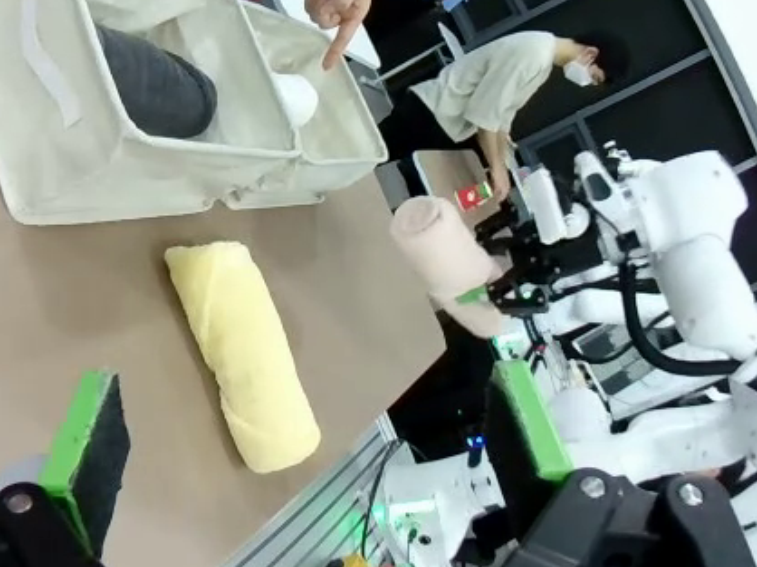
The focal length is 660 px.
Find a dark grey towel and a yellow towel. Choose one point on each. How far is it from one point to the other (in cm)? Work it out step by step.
Dark grey towel: pixel (167, 95), depth: about 60.5 cm
Yellow towel: pixel (220, 285), depth: about 58.1 cm
Difference across the image: about 18.3 cm
Depth difference = 60.5 - 58.1 = 2.4 cm
Straight-line distance = sqrt(difference across the image^2 + depth difference^2) = sqrt(18.3^2 + 2.4^2) = 18.5 cm
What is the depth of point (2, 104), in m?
0.482
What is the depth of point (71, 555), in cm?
8.2
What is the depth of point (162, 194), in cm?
58.5
